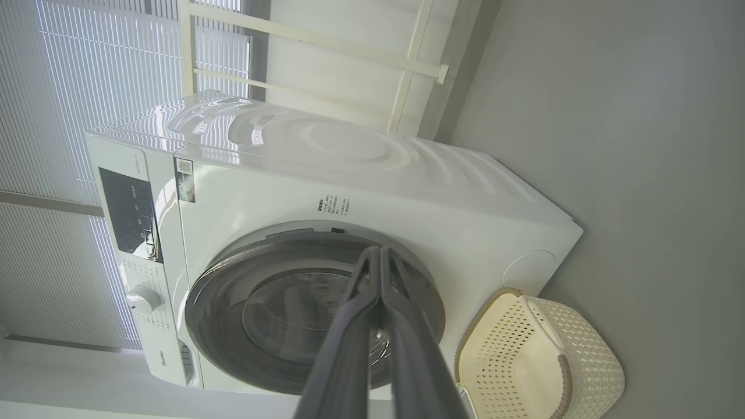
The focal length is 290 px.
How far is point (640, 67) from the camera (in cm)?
44.5
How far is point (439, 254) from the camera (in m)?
0.489
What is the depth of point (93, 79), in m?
1.005
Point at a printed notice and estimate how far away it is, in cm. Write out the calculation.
Pixel: (332, 204)
Endpoints: (318, 201), (349, 207)
Span in pixels = √((349 − 318)² + (207 − 201)²) = 32 px
Physical span ≈ 4.6 cm
Distance from the camera = focal length × physical span / span in pixels = 290 × 4.6 / 32 = 41.7 cm
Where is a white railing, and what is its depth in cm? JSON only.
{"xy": [389, 59], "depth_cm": 103.0}
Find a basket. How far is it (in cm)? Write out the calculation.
Pixel: (539, 371)
Endpoints: (456, 353), (612, 353)
Span in pixels = 612 − 456 = 156 px
Physical span ≈ 28.4 cm
Distance from the camera = focal length × physical span / span in pixels = 290 × 28.4 / 156 = 52.8 cm
